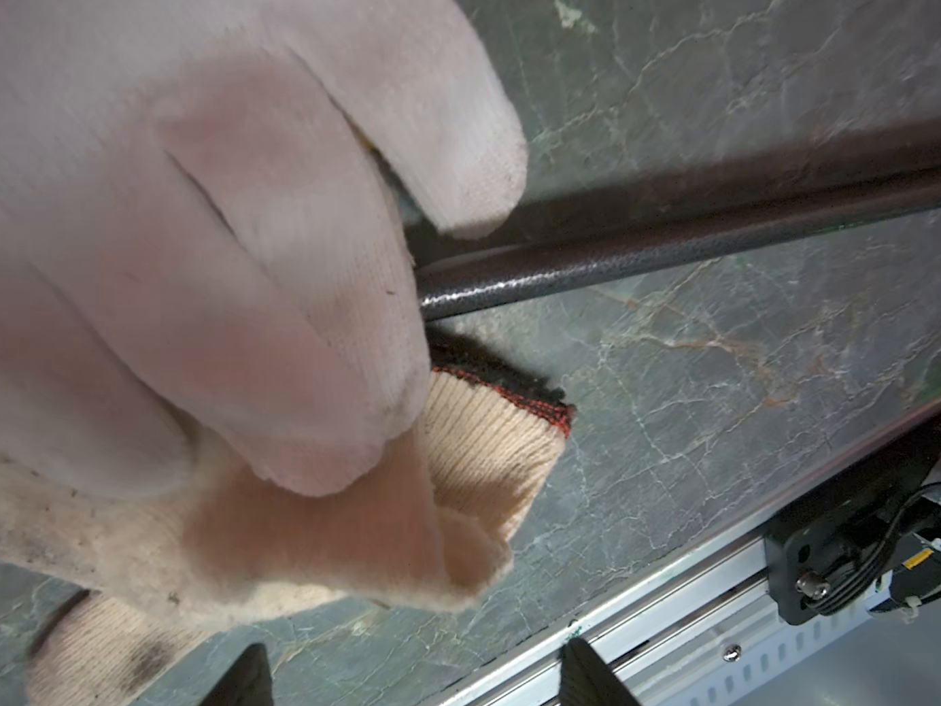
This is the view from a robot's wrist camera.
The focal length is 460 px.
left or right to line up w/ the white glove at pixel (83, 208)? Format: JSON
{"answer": "left"}
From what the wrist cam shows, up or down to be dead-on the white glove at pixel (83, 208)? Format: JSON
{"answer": "up"}
